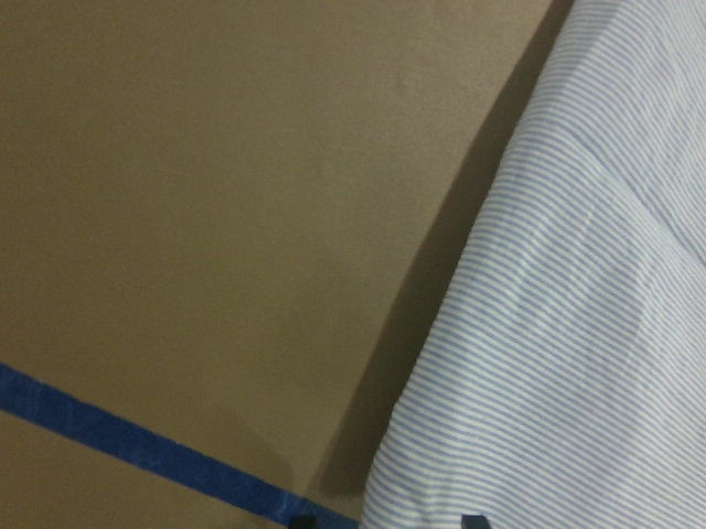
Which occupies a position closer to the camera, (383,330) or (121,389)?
(121,389)

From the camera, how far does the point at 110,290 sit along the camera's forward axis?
0.13 m

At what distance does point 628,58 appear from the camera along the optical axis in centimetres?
17.5

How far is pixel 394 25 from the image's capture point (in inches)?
6.19

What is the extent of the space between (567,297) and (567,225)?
2.4 cm

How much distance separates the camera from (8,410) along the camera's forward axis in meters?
0.12

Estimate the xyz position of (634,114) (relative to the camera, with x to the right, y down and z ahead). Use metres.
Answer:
(0.097, -0.053, 0.177)

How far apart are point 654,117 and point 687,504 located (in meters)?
0.15

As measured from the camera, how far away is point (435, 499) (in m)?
0.15

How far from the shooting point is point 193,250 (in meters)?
0.14

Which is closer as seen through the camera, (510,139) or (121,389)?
(121,389)

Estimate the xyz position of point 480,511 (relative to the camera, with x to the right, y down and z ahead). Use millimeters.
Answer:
(40, 77, 161)

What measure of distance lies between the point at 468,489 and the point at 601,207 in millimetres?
102

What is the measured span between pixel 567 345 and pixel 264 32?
13.6cm

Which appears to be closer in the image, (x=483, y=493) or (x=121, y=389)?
(x=121, y=389)

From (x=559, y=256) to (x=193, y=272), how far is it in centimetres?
11.3

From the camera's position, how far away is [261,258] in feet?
0.48

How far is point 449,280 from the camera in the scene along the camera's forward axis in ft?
0.57

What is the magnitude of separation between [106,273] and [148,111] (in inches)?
1.69

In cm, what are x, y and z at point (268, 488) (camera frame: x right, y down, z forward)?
(-2.5, 6.6, 15.3)

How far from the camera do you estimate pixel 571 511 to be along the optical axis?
0.18 meters
